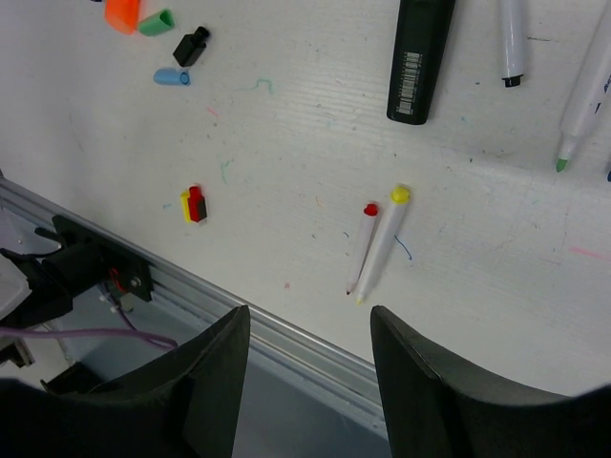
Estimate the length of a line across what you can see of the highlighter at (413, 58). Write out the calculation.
Actual size ≈ 2.5 cm
Edge pixels: (393, 55), (440, 63)
Apparent size = √((440 - 393)² + (63 - 55)²) = 48 px
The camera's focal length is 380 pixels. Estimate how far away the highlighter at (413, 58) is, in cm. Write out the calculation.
Depth = focal length × actual size / apparent size = 380 × 2.5 / 48 = 19.8 cm
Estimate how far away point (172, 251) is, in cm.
44.0
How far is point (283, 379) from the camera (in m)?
0.434
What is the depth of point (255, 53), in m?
0.259
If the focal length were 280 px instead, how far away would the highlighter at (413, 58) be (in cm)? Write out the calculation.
Depth = focal length × actual size / apparent size = 280 × 2.5 / 48 = 14.6 cm
